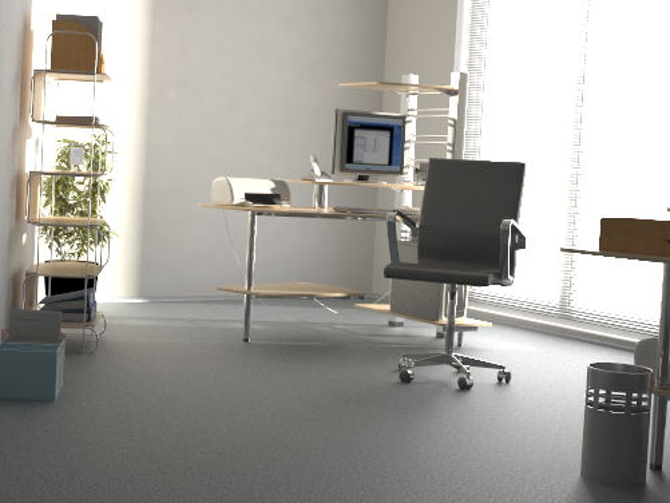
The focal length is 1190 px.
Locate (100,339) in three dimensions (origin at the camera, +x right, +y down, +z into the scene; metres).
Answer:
(-1.24, 0.47, 6.25)

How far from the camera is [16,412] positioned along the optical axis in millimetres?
4391

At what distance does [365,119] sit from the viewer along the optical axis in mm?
6904

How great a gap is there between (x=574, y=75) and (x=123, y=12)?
294 centimetres

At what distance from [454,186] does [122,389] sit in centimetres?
198

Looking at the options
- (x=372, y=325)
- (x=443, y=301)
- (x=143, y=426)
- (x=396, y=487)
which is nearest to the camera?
(x=396, y=487)

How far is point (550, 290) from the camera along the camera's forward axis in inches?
300

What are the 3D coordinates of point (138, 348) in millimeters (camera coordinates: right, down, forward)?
(-1005, 496, 6022)

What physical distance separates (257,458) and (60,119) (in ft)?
8.66

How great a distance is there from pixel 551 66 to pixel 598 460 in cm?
415

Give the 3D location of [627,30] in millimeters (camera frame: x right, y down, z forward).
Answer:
(1763, -1338, 7264)

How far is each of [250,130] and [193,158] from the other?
496 mm

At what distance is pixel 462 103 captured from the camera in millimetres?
6967

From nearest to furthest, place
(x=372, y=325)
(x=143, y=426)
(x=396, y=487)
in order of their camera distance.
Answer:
1. (x=396, y=487)
2. (x=143, y=426)
3. (x=372, y=325)

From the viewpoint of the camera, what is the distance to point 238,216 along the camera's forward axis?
834 cm

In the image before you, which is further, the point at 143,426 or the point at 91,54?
the point at 91,54

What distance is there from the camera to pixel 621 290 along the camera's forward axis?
7.16 metres

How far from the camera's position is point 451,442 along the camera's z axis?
438 cm

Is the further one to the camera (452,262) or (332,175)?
(332,175)

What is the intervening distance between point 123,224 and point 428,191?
2.68 meters

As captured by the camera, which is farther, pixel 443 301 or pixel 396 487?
pixel 443 301

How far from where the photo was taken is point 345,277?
892 cm

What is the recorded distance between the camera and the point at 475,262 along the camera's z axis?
5.83 metres
